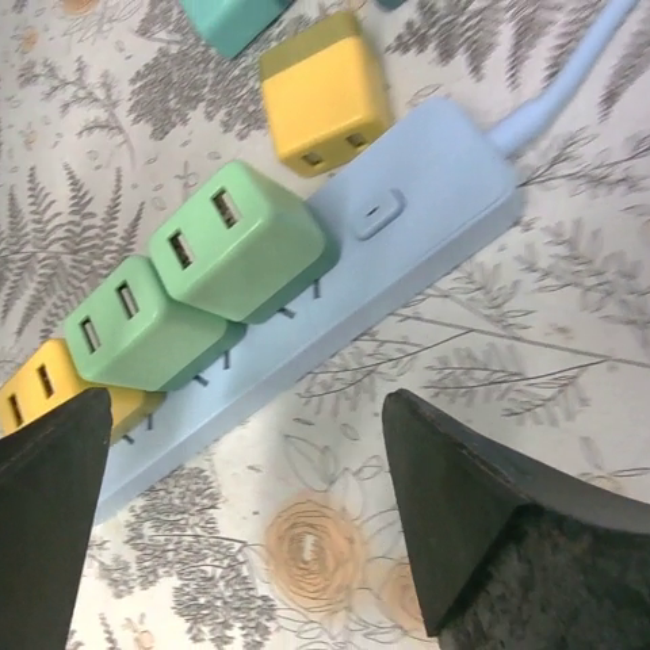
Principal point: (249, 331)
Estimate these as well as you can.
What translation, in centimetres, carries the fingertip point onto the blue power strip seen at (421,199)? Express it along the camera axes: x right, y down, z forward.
(5.4, -5.9, 2.9)

